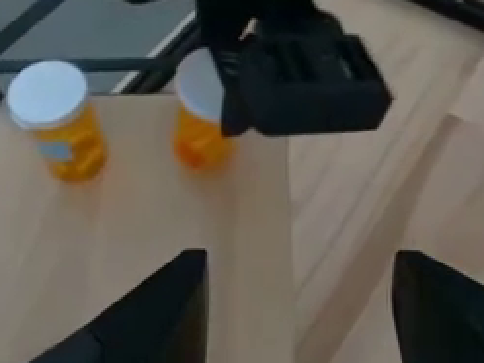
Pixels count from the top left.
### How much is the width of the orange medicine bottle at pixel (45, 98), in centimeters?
3.8 cm

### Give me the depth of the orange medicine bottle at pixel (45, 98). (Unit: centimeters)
34.7 cm

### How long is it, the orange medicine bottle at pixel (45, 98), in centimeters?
7.7 cm

